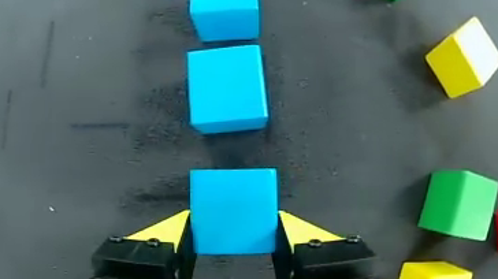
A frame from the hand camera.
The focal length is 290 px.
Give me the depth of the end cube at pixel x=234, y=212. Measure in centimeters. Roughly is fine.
Somewhere near 10 centimeters.
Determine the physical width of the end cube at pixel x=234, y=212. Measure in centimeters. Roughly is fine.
It measures about 3 centimeters.
